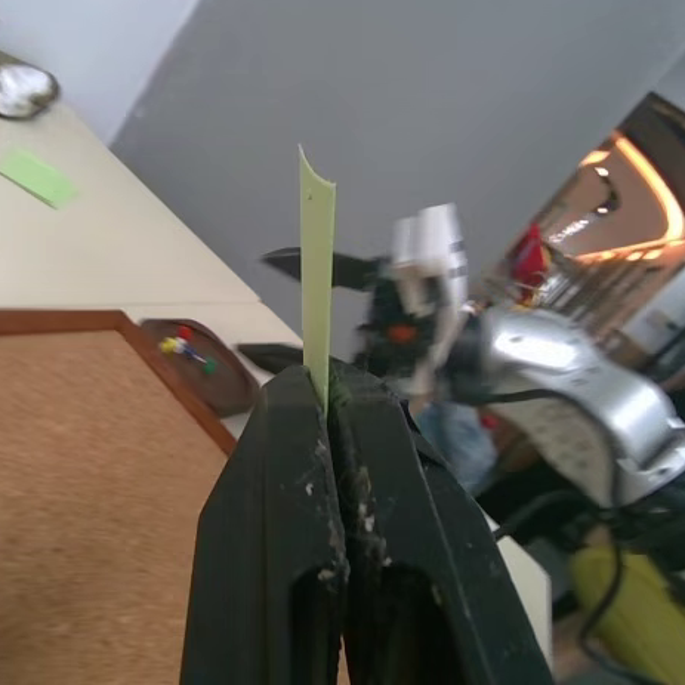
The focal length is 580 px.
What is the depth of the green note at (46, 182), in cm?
51.3
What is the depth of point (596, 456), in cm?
31.2
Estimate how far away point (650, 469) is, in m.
0.30
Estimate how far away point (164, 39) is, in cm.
86.1
